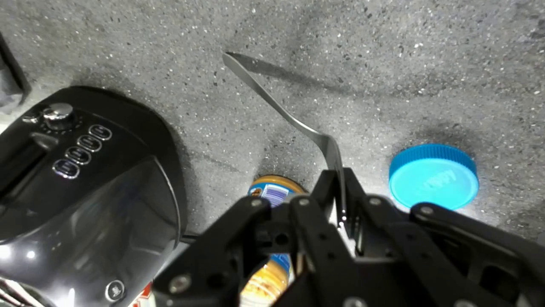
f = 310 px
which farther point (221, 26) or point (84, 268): Point (84, 268)
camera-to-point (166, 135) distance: 356 millimetres
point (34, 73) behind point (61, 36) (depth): 52 millimetres
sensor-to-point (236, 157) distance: 361 millimetres
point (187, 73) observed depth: 297 millimetres
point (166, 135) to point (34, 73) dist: 172 millimetres
